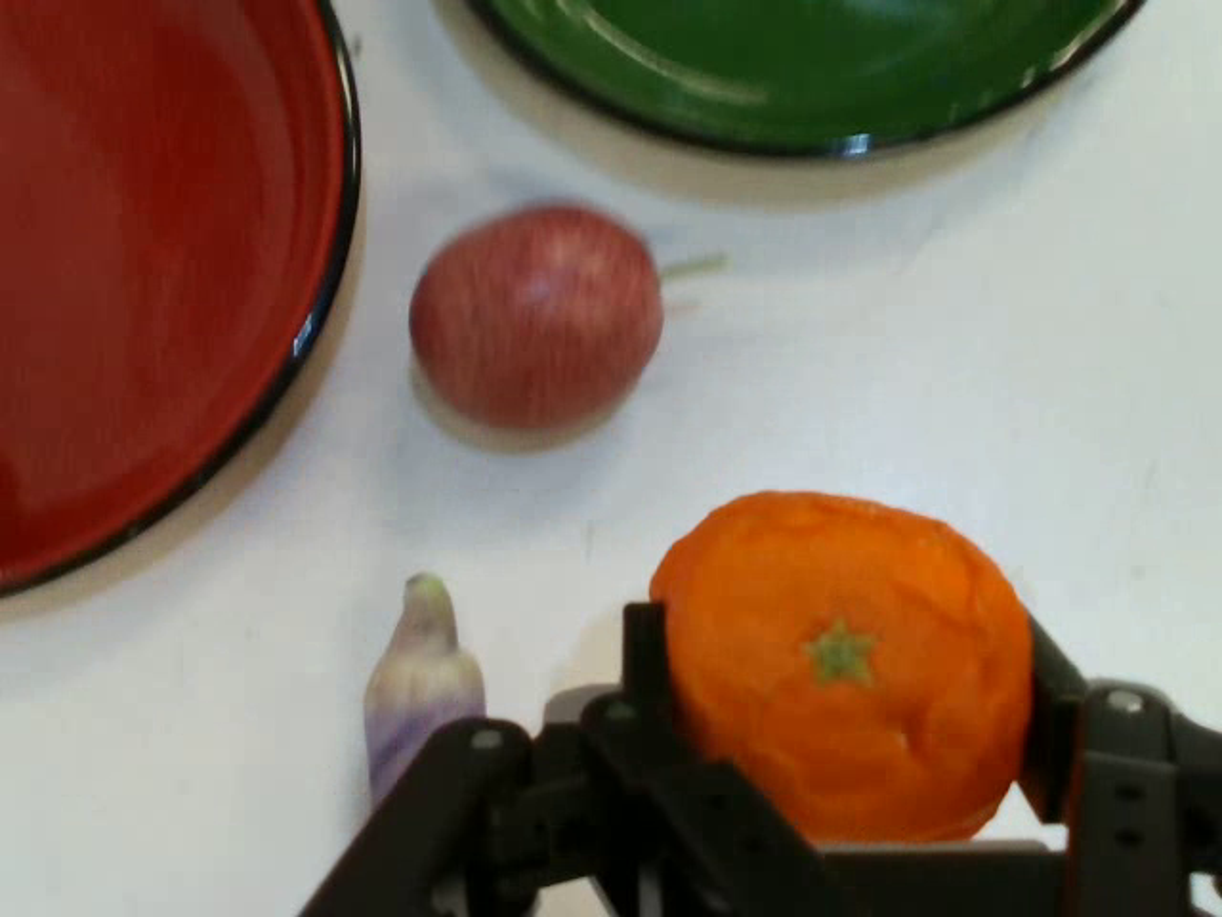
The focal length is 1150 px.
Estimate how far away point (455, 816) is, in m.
0.117
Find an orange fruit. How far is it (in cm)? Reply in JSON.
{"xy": [850, 640], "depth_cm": 14.8}
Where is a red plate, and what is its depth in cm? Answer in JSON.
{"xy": [180, 134], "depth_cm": 34.7}
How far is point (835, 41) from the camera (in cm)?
34.2
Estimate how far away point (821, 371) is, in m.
0.330
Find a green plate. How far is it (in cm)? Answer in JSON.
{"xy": [833, 77], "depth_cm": 34.0}
